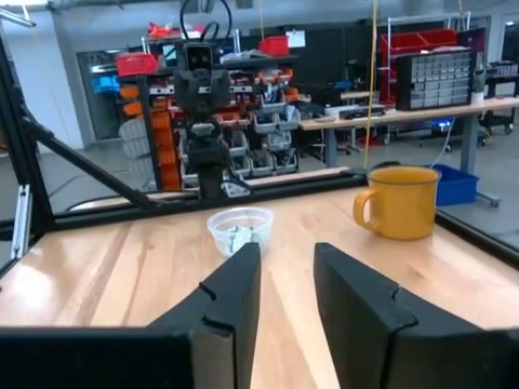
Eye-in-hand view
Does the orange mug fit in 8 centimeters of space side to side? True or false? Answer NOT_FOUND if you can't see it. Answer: False.
